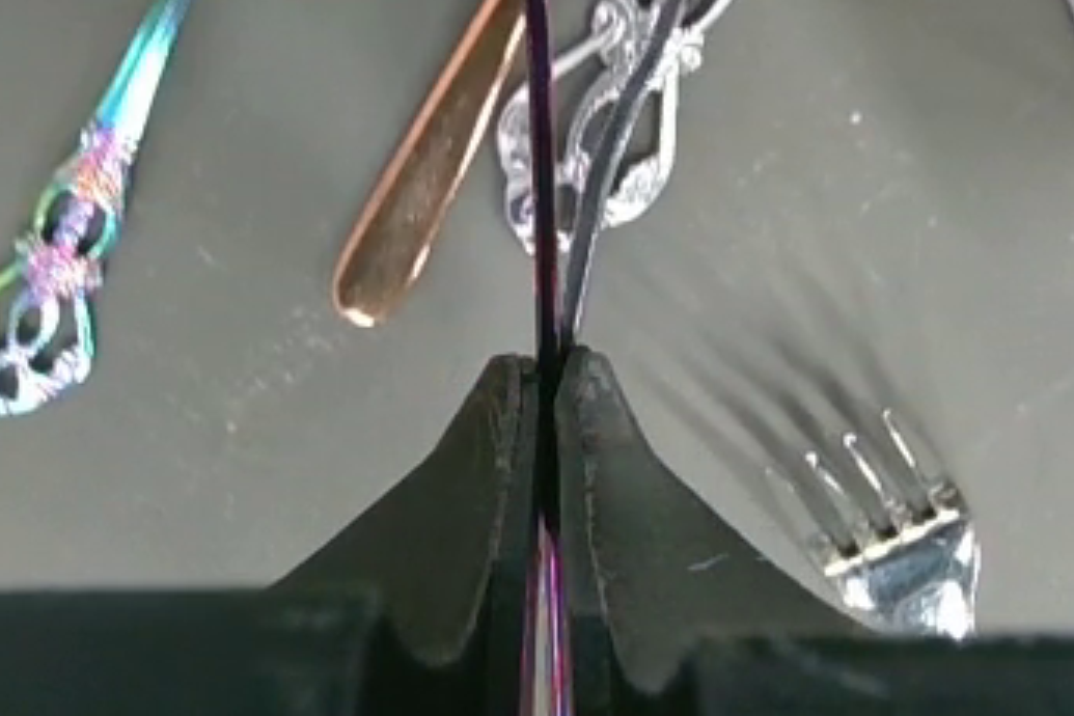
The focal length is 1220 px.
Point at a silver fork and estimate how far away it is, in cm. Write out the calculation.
Position in the image: (888, 537)
Endpoints: (827, 579), (964, 499)
Apparent size = sqrt((964 - 827)**2 + (579 - 499)**2) = 159 px
Real size ~ 2.7 cm
Depth = focal length * real size / apparent size = 1220 * 2.7 / 159 = 20.7 cm
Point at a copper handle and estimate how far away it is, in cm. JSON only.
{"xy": [390, 241], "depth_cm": 18.3}
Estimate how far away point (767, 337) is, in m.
0.190
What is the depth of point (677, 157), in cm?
17.9
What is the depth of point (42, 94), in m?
0.173
